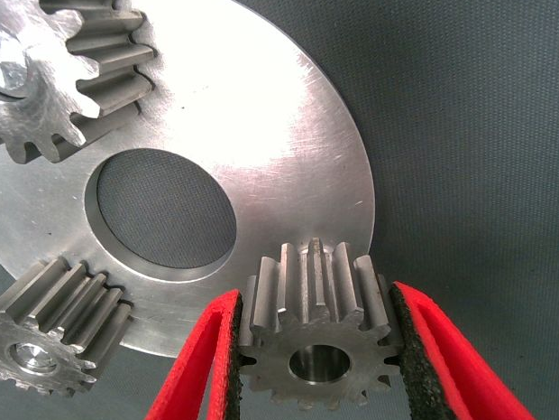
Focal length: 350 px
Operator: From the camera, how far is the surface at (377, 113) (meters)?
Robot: about 0.096 m
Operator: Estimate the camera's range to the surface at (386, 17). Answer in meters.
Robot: about 0.085 m
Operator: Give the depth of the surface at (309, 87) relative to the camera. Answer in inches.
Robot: about 3.5 in
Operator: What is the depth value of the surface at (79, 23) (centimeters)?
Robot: about 6.2 cm
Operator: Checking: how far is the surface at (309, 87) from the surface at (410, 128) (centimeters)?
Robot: about 3.1 cm
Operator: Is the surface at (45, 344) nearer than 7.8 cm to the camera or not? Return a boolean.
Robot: false
